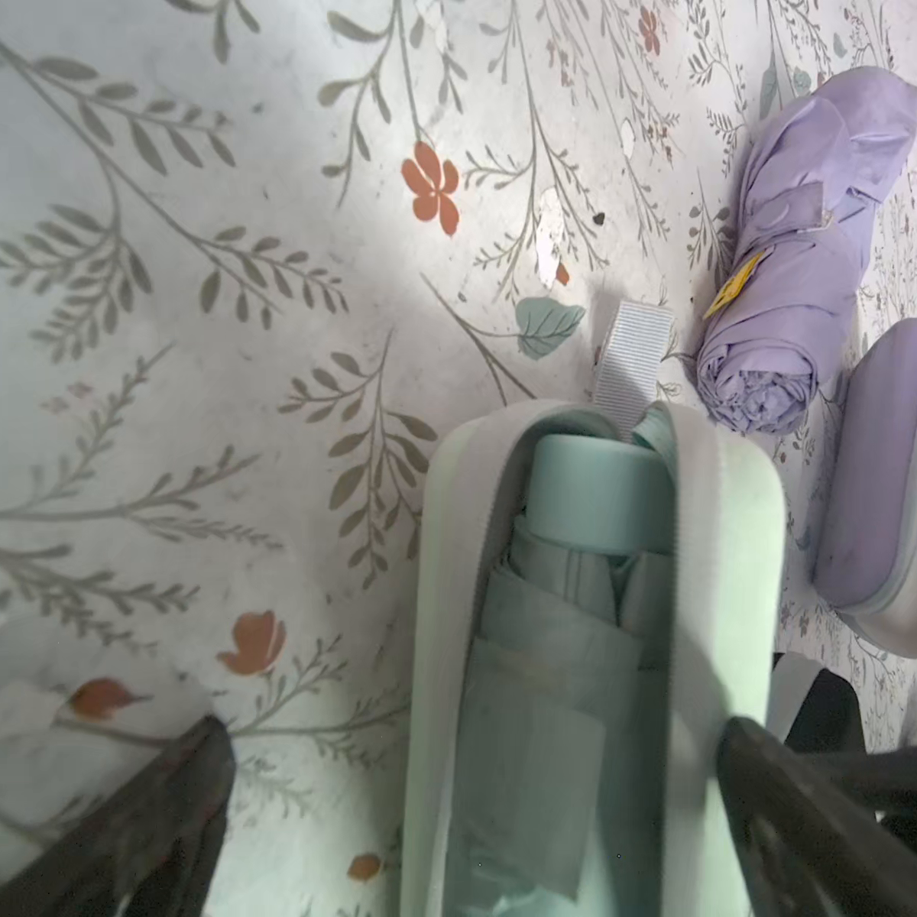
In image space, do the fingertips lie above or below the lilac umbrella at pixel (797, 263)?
below
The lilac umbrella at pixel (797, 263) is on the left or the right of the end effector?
right
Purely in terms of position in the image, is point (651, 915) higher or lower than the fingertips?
lower
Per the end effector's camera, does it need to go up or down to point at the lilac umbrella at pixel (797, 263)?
up
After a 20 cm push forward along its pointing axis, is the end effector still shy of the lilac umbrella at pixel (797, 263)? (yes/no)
no
